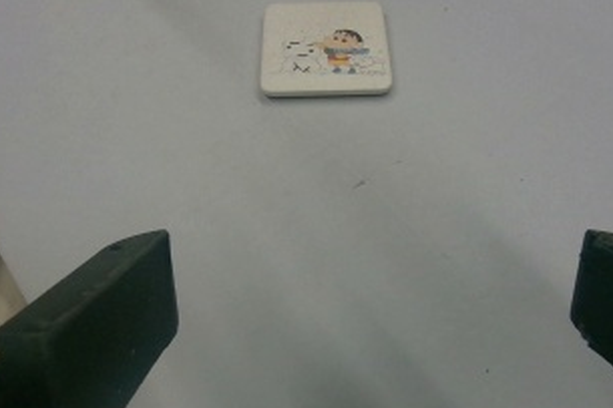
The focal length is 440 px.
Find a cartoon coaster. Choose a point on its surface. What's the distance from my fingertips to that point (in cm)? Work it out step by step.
Where the fingertips would meet: at (369, 246), depth ≈ 11.2 cm
Cartoon coaster: at (324, 47), depth ≈ 19.9 cm
Forward = object depth - fingertip depth = 19.9 - 11.2 = 8.7 cm
Right of the fingertips ≈ -1.4 cm
Down from the fingertips ≈ -8.5 cm
Distance = sqrt(forward^2 + right^2 + down^2) = sqrt(8.7^2 + (-1.4)^2 + (-8.5)^2) = 12.2 cm
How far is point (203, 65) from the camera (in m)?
0.201
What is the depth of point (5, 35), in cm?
21.0
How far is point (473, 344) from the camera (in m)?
0.146
